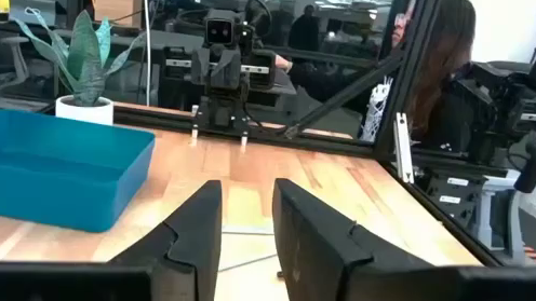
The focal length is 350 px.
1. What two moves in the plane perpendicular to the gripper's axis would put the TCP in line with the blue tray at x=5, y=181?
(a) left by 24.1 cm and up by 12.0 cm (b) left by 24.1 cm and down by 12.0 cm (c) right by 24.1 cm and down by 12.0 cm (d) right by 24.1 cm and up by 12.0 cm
b
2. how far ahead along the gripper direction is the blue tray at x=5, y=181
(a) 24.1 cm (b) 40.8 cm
a
